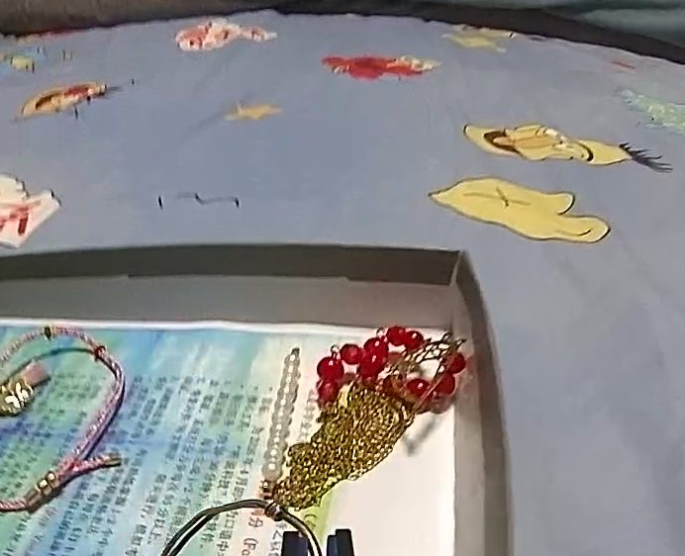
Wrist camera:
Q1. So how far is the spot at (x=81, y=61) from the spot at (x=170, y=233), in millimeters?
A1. Roughly 587 mm.

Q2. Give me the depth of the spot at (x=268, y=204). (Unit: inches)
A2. Roughly 13.5 in.

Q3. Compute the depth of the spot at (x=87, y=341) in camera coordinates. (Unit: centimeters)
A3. Roughly 23.2 cm.

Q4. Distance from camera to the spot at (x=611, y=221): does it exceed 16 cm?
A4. Yes.

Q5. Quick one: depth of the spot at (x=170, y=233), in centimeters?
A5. Roughly 31.5 cm.

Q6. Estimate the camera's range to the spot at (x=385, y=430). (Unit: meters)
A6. Roughly 0.186 m.

